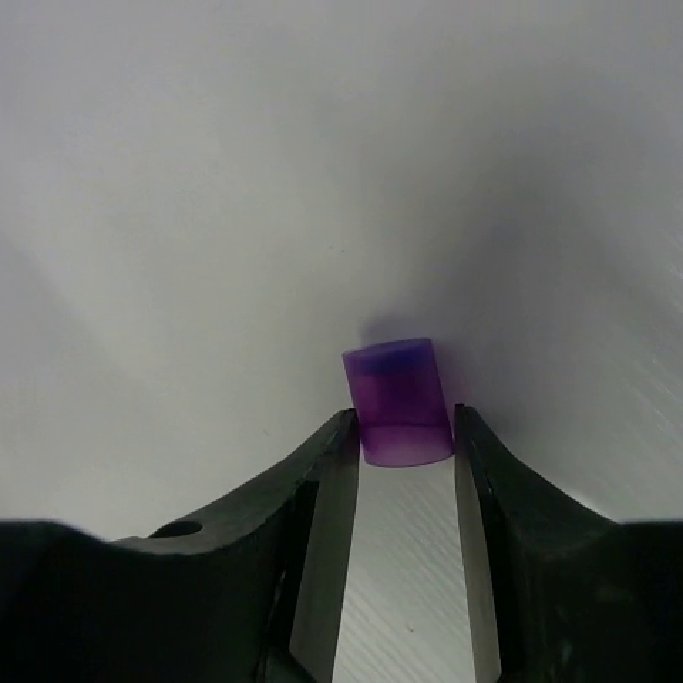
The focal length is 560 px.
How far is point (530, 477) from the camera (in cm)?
9.4
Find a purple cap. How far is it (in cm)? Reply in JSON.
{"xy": [393, 377], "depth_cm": 13.9}
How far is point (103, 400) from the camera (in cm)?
20.8
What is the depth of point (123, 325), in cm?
19.3
